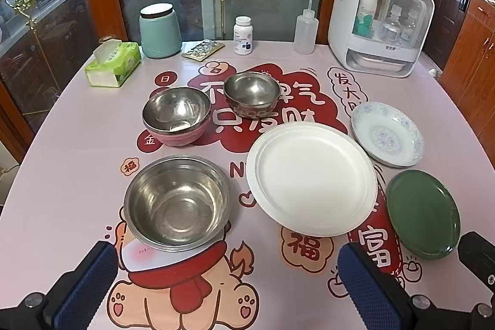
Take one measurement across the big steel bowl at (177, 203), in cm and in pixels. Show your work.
Physical span ~ 14.9 cm
Opposite edges: (124, 211), (229, 195)
Span in the image = sqrt((229 - 124)**2 + (211 - 195)**2) = 106 px
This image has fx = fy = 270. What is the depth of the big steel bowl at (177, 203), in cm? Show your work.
Depth = focal length * physical span / span in the image = 270 * 14.9 / 106 = 38.0 cm
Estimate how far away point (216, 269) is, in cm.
34.7
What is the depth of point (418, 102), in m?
0.568
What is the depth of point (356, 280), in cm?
9.0
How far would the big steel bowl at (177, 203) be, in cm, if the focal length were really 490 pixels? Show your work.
Depth = focal length * physical span / span in the image = 490 * 14.9 / 106 = 68.9 cm
